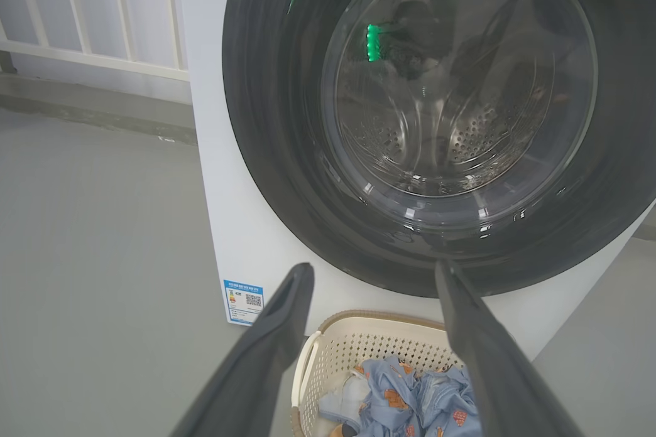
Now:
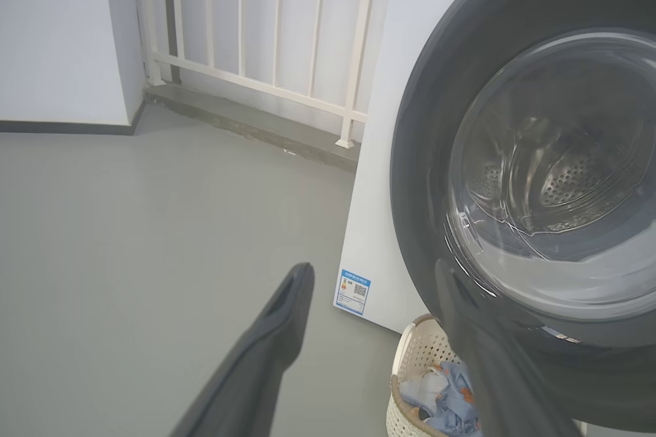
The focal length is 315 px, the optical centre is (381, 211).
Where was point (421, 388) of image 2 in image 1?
[344, 399]
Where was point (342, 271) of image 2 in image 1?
[225, 282]
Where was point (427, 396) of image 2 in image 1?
[351, 407]
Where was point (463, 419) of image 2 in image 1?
[391, 428]
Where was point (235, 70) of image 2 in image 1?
[77, 47]
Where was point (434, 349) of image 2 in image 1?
[354, 349]
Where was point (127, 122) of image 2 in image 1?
out of view
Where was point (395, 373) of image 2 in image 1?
[295, 402]
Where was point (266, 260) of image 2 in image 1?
[139, 280]
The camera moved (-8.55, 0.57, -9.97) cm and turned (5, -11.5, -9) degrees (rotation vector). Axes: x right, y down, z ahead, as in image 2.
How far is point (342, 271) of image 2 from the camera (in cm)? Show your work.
Match in image 1: (225, 282)
Lens distortion: small
With the camera's turn undone = (225, 282) rotated by (-5, 11.5, 9) degrees = (285, 285)
Parallax in x = 285 - 342 = -57 px
Pixels from centre = 285 - 381 = -96 px
Depth = (focal length * move right - pixels from centre * move ahead) / parallax = (315 * (-8.55) - (-96) * (-9.97)) / (-57) = (-2693.25 - 957.12) / (-57) = -3650.37 / (-57) = 64.0 cm
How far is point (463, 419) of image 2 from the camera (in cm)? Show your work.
Match in image 1: (391, 428)
Lens distortion: small
With the camera's turn undone = (391, 428) rotated by (-5, 11.5, 9) degrees = (418, 479)
Parallax in y = 479 - 419 = 60 px
Pixels from centre = 479 - 211 = 268 px
Depth = (focal length * move down - pixels from centre * move ahead) / parallax = (315 * 0.57 - 268 * (-9.97)) / 60 = (179.55 - (-2671.96)) / 60 = 2851.51 / 60 = 47.5 cm
